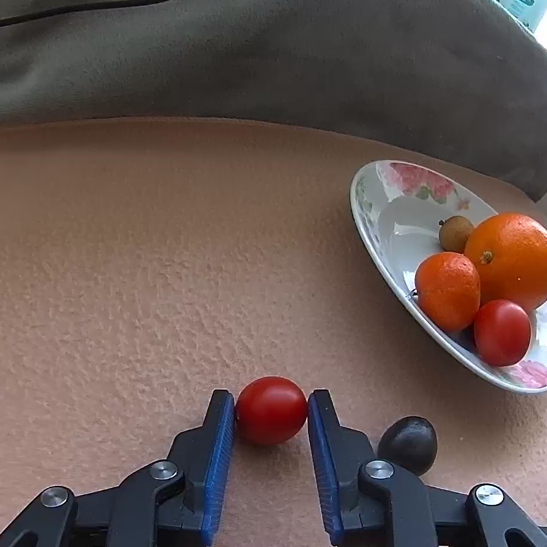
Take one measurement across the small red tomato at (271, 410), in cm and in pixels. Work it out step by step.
Actual span ~ 2.4 cm
Endpoints: (271, 376), (271, 446)
Span in pixels = 446 - 376 = 70 px
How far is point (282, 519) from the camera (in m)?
0.110
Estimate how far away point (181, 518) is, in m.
0.067
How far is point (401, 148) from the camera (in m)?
0.296
